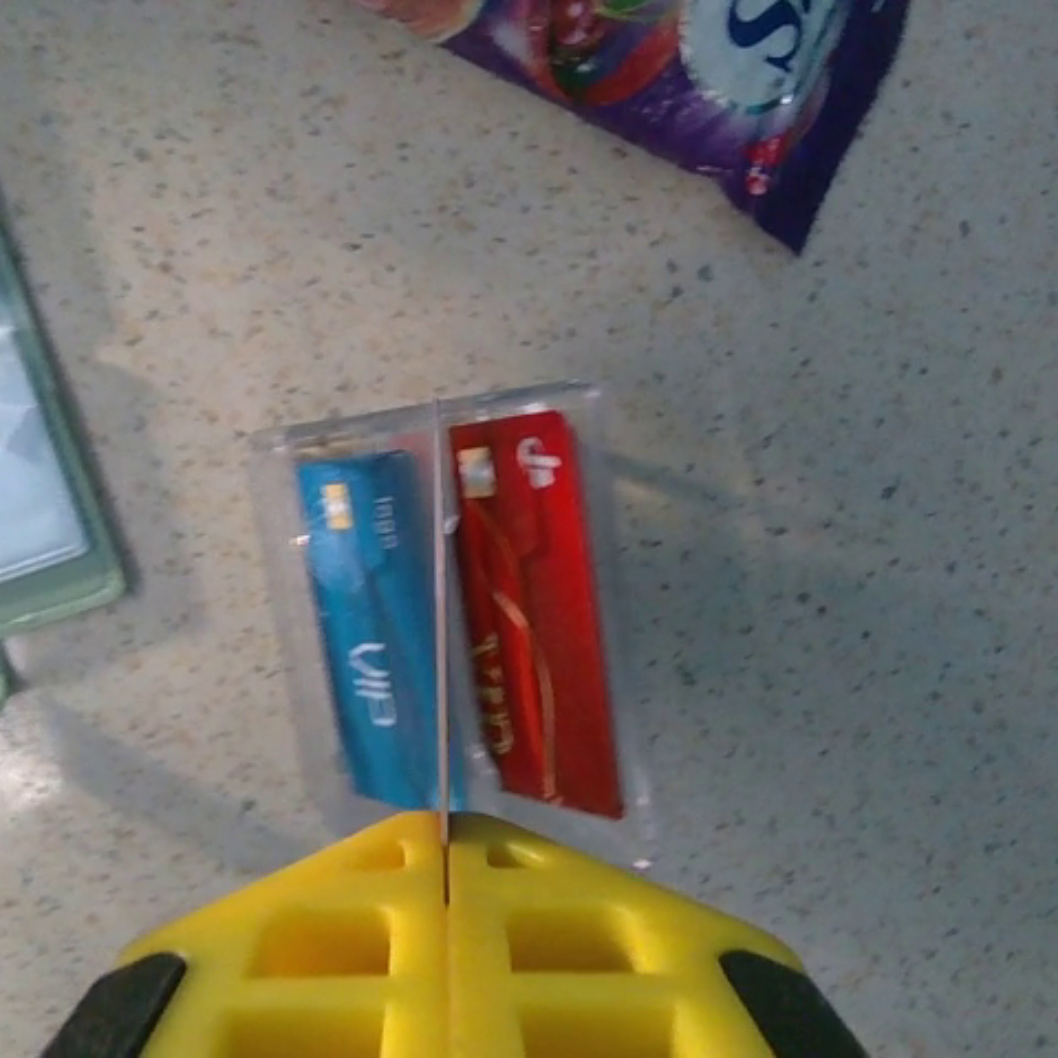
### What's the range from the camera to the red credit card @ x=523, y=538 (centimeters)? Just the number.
18.6

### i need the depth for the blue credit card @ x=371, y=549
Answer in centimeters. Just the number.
20.0

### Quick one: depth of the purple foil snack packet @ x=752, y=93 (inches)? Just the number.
7.7

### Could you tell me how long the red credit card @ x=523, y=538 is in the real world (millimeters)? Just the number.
86

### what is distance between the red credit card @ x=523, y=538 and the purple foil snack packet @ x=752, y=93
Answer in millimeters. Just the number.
116

